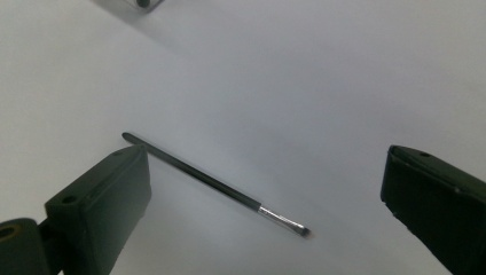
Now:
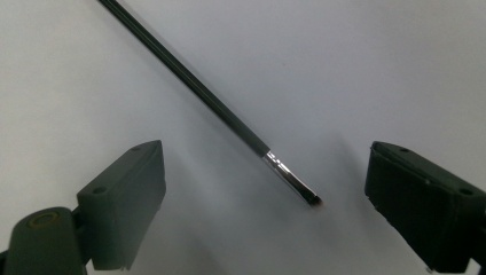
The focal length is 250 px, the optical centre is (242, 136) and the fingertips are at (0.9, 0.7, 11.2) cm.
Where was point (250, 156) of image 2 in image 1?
[244, 211]
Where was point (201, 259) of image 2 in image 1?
out of view
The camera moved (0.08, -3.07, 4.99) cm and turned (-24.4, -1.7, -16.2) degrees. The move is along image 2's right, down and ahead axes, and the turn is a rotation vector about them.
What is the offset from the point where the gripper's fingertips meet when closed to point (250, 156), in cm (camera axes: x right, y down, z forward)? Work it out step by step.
In image 1: (244, 211)
Lens distortion: small
With the camera's turn undone = (244, 211) rotated by (24.4, 1.7, 16.2) degrees = (246, 102)
Shift in y = 102 − 156 = -54 px
Pixels from centre = 102 − 136 = -34 px
Depth = (focal length × move down − pixels from centre × move ahead) / shift = (250 × (-3.07) − (-34) × 4.99) / (-54) = (-767.5 − (-169.66)) / (-54) = -597.84 / (-54) = 11.1 cm
Right of the camera = (x − centre x) × depth / focal length = (250 − 242) × 11.1 / 250 = 0.4 cm
Down from the camera = (y − centre y) × depth / focal length = (156 − 136) × 11.1 / 250 = 0.9 cm
Offset = (right, down, depth) − fingertips = (0.4, 0.9, 11.1) − (0.9, 0.7, 11.2) = (-0.5, 0.2, -0.1) cm
If I closed now, would that point be between the fingertips? yes
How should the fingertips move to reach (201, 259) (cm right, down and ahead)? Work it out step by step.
In image 1: out of view, so can't triangulate
Depth by eye ≈ 12.5 cm
Right of the camera = (x − centre x) × depth / focal length = (201 − 242) × 12.5 / 250 = -2.0 cm
Down from the camera = (y − centre y) × depth / focal length = (259 − 136) × 12.5 / 250 = 6.2 cm
Offset = (right, down, depth) − fingertips = (-2.0, 6.2, 12.5) − (0.9, 0.7, 11.2) = (-2.9, 5.5, 1.3) cm
If I closed now, would that point be between the fingertips? no
